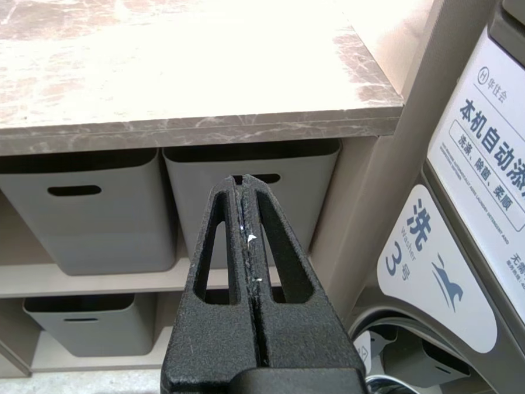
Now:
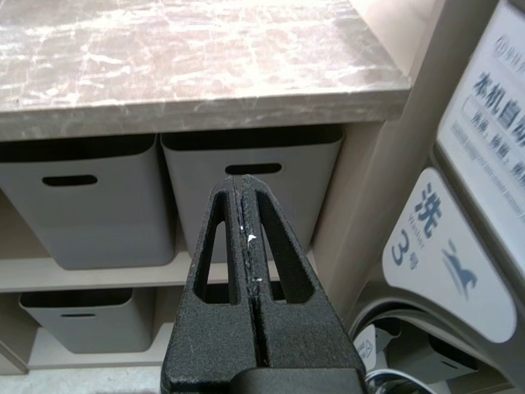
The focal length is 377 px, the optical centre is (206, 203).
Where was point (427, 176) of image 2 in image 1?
[418, 192]
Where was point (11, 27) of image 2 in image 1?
[18, 42]
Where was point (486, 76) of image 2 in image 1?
[469, 102]
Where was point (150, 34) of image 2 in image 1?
[153, 51]
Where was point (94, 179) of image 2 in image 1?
[98, 189]
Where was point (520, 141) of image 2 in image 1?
[500, 166]
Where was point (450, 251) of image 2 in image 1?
[439, 265]
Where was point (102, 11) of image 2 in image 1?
[106, 26]
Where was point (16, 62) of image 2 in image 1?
[23, 78]
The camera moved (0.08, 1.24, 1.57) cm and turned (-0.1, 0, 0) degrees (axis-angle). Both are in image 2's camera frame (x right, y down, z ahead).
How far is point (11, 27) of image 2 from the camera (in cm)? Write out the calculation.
Match in image 1: (18, 42)
Lens distortion: small
With the camera's turn undone = (18, 42) rotated by (0.1, 0, 0) degrees = (18, 41)
Disparity in y = 41 - 27 = 14 px
Pixels from centre = 41 - 203 = -162 px
Depth = (focal length · move down - pixels from centre · move ahead) / disparity = (377 · 1.24 - (-162) · 1.57) / 14 = (467.48 - (-254.34)) / 14 = 721.82 / 14 = 51.6 cm
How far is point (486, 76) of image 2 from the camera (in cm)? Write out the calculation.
Match in image 1: (469, 102)
Lens distortion: too large to triangulate
Estimated depth ≈ 23.8 cm
